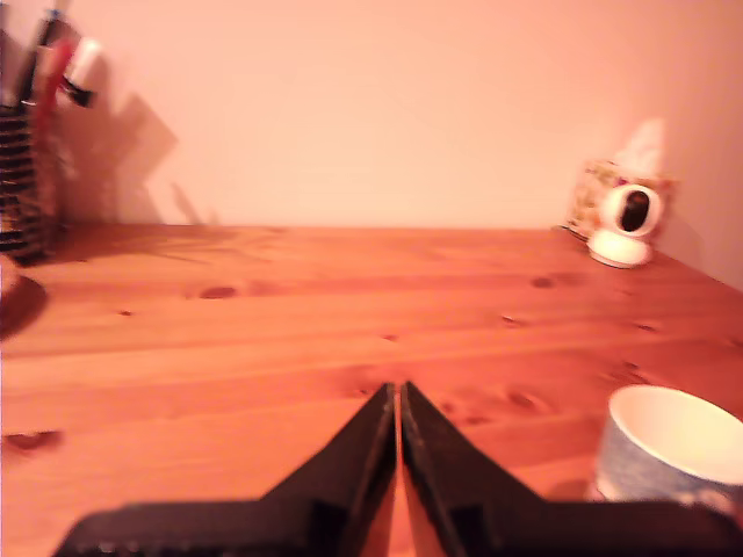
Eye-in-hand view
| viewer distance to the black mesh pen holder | 560 millimetres |
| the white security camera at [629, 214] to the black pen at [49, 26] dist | 759 millimetres |
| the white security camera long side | 120 millimetres |
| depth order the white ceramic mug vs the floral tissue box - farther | the floral tissue box |
